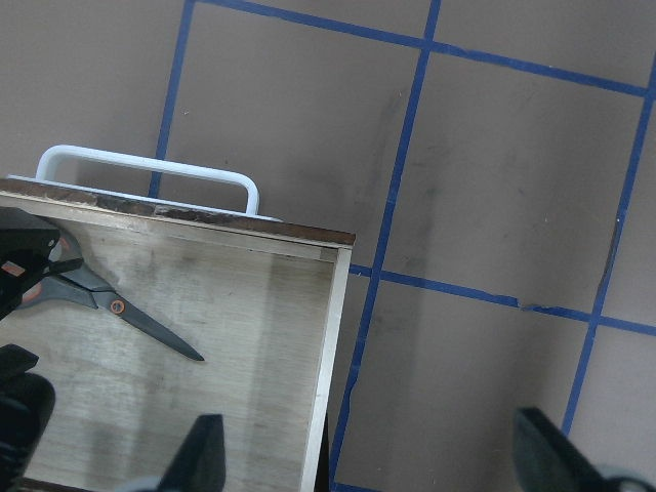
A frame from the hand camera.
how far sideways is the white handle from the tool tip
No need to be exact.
Left 9 in.
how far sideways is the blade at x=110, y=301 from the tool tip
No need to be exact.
Left 7 in.
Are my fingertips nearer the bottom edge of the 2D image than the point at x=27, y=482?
No.
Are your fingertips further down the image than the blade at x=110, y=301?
Yes.
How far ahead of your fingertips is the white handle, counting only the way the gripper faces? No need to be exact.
8 in.
